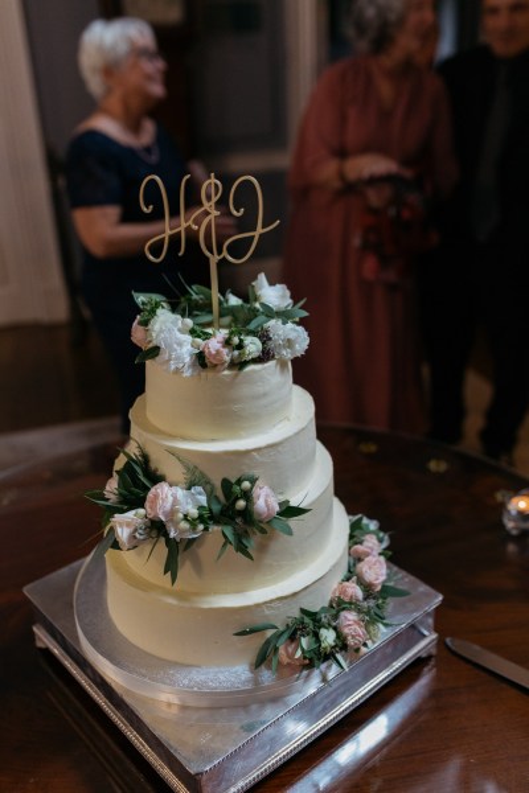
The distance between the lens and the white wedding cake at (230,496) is 1.1 meters.
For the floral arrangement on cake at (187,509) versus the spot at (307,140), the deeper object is the spot at (307,140).
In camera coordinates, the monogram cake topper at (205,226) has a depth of 1.3 meters.
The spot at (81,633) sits 1.2 meters from the camera.
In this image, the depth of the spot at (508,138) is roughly 1.8 meters.
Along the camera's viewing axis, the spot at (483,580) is 1.3 meters out.
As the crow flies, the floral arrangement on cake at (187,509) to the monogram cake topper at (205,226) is 0.4 meters.
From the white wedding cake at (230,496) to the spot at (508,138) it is 1.0 meters.
